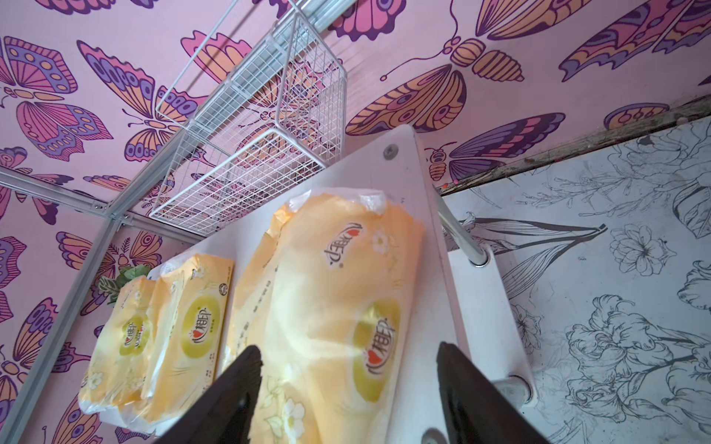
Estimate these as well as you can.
**Question:** Compute the depth of pixel (x=573, y=302) in camera coordinates. [inches] Digits only.
**Answer:** 13.8

**Question:** What distance separates pixel (x=111, y=392) from the camera, in inches? Digits only.
**Answer:** 10.2

**Question:** Depth estimate for pixel (x=532, y=319), please. [inches] Digits only.
**Answer:** 14.6

**Question:** What's the distance between pixel (x=336, y=230) and pixel (x=111, y=392), in inches? Digits only.
**Answer:** 12.4

**Question:** distance camera pixel (x=126, y=352)
[inches] Digits only.
**Answer:** 10.7

**Question:** Checking: how far is pixel (x=532, y=319) from pixel (x=417, y=88), in inches? Digits only.
**Answer:** 14.4

**Question:** Determine whether pixel (x=336, y=230) is positioned at a distance of less than 4.2 inches from the camera. True or false?
**Answer:** False

